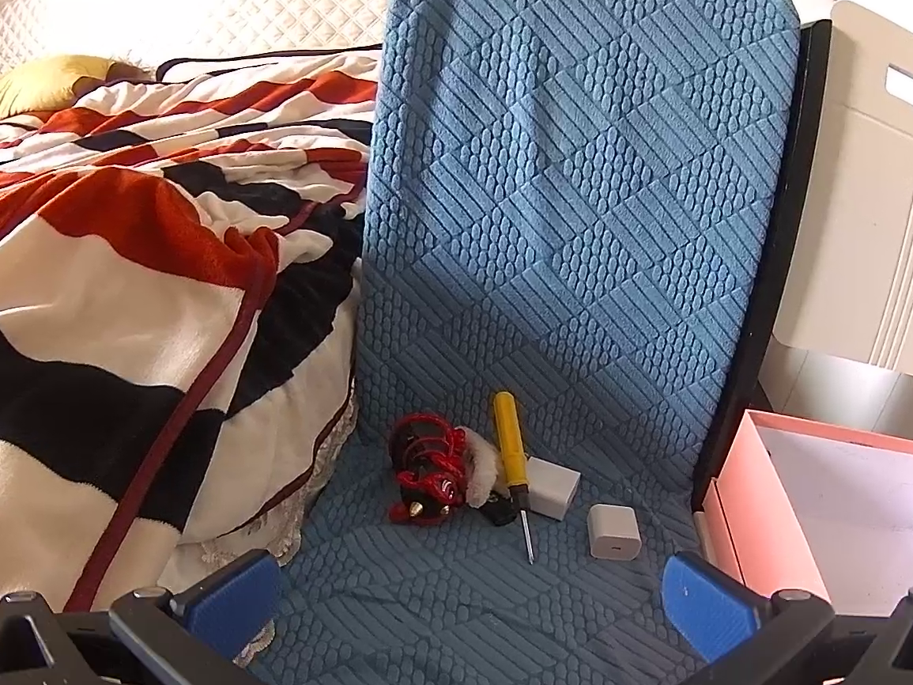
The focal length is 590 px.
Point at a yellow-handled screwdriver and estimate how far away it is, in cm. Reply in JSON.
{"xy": [503, 405], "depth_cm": 53.2}
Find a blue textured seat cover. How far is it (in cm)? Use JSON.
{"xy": [586, 87], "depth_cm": 41.8}
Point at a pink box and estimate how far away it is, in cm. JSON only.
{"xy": [850, 516], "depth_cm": 54.7}
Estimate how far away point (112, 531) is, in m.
0.24
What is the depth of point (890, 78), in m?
0.36
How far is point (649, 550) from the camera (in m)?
0.50
